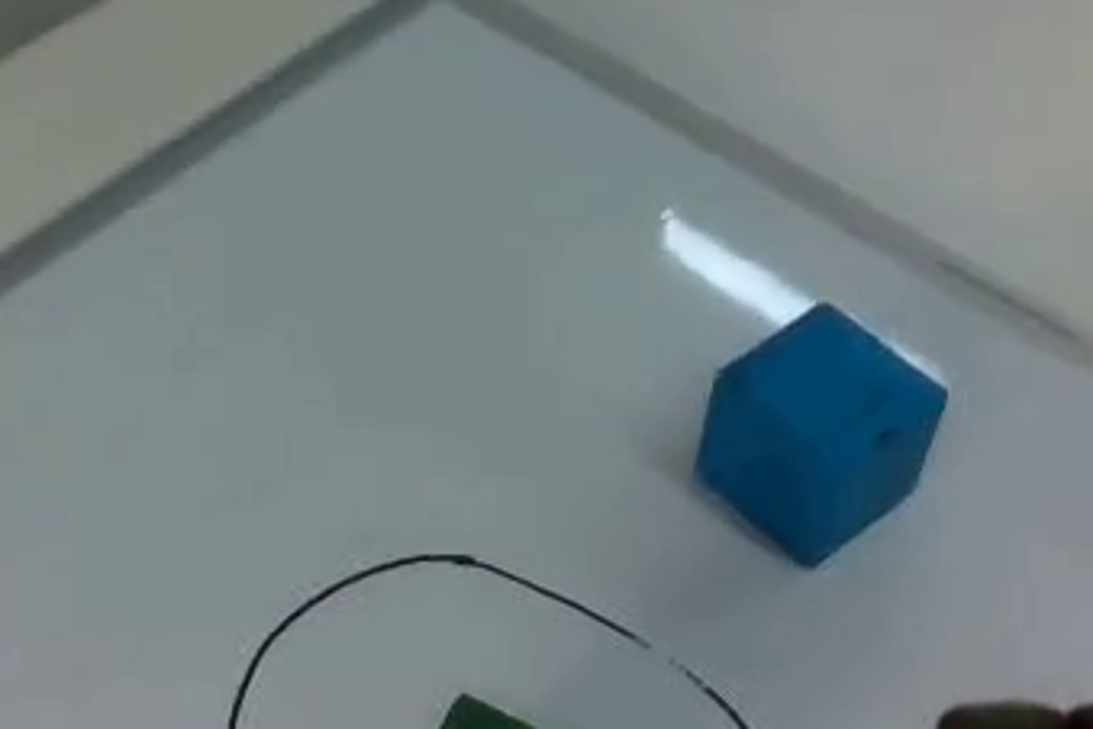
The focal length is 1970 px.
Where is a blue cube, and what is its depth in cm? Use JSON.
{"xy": [823, 417], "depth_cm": 58.6}
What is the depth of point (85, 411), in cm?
65.8
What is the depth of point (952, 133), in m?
0.76
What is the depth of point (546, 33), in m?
0.79
